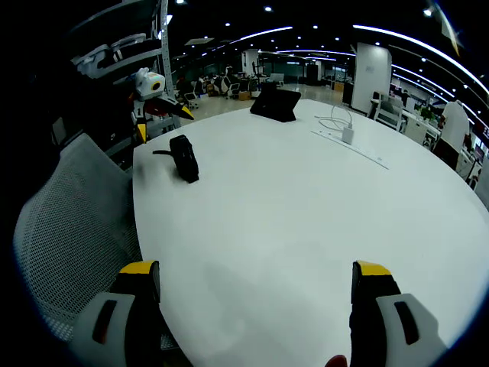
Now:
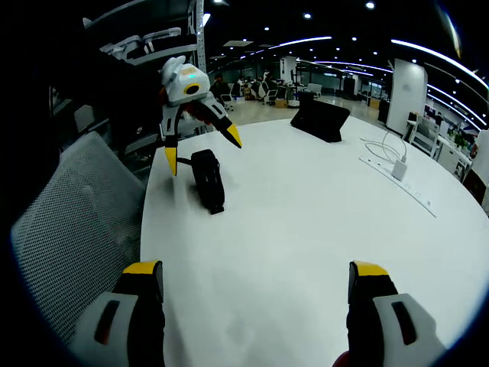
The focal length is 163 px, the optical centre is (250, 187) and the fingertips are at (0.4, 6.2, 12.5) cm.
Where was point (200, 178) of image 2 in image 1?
[178, 156]
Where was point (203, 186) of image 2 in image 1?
[181, 161]
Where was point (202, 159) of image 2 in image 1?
[178, 142]
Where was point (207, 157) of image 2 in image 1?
[182, 140]
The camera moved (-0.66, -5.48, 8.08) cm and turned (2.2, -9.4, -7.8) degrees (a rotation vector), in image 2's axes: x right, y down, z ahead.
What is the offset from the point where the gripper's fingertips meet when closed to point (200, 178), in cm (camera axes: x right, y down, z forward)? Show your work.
In image 1: (178, 156)
Lens distortion: too large to triangulate
Depth by eye ≈ 26.1 cm
Right of the camera ≈ -8.4 cm
Down from the camera ≈ -1.5 cm
From the fingertips = (right, down, depth) − fingertips = (-8.4, -1.5, 26.1) − (0.4, 6.2, 12.5) = (-8.8, -7.7, 13.6) cm
Between the fingers? no
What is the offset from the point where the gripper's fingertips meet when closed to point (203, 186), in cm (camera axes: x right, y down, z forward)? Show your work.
In image 1: (181, 161)
Lens distortion: too large to triangulate
Depth by eye ≈ 26.2 cm
Right of the camera ≈ -7.8 cm
Down from the camera ≈ -0.3 cm
From the fingertips = (right, down, depth) − fingertips = (-7.8, -0.3, 26.2) − (0.4, 6.2, 12.5) = (-8.2, -6.5, 13.7) cm
Between the fingers? no
